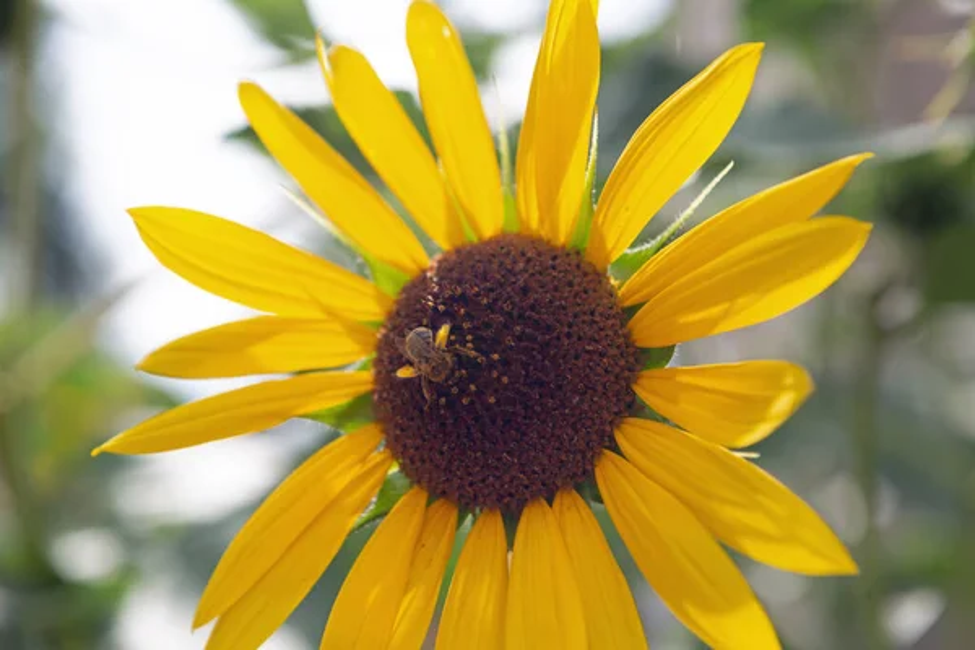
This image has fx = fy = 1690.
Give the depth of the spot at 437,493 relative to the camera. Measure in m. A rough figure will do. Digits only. 0.30
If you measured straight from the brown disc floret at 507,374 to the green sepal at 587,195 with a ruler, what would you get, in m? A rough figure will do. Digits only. 0.03
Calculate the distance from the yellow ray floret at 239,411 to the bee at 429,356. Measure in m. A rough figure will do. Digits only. 0.03
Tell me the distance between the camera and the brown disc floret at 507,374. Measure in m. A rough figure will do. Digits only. 0.29
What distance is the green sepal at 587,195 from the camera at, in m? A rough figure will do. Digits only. 0.29
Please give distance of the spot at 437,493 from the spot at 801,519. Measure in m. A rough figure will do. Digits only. 0.07
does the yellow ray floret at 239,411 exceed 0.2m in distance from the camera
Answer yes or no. Yes
